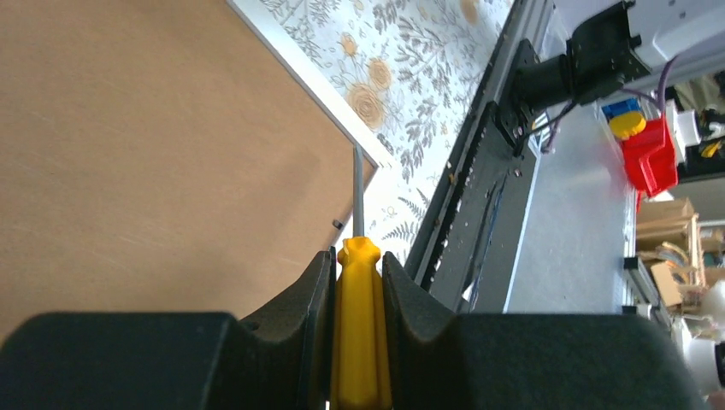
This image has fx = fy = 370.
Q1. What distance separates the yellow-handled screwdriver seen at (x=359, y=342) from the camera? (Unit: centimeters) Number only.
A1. 9.7

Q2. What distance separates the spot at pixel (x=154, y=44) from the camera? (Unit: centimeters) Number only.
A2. 19.0

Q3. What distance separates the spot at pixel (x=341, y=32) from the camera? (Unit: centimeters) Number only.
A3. 31.1

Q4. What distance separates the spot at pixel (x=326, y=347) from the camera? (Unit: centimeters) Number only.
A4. 8.3

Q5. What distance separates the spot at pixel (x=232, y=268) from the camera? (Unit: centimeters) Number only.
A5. 20.1

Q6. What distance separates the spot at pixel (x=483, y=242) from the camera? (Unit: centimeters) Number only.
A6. 40.3

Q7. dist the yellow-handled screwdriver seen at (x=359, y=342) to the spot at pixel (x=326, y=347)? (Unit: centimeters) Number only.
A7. 1.7

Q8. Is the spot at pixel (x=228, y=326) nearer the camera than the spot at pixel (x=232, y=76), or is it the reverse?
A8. spot at pixel (x=228, y=326)

